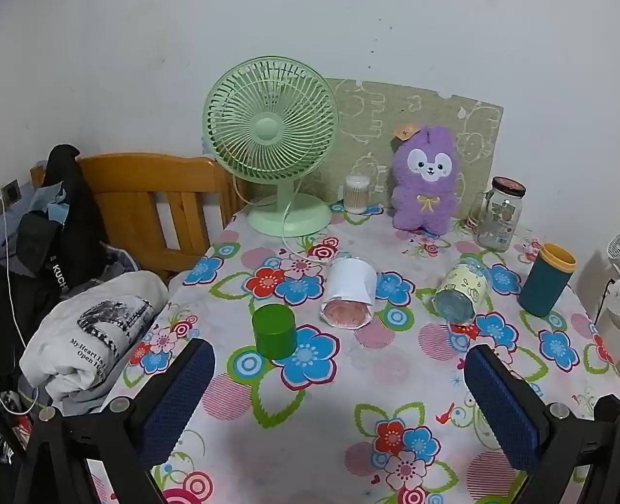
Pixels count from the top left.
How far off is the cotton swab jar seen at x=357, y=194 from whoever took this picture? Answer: 64.0cm
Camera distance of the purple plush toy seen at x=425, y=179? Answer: 54.7cm
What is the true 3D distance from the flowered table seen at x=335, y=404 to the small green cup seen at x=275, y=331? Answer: 10.4cm
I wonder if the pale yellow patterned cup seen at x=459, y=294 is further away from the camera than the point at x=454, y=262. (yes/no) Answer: no
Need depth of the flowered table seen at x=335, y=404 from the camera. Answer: 29.3cm
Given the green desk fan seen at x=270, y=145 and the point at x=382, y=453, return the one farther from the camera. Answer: the green desk fan seen at x=270, y=145
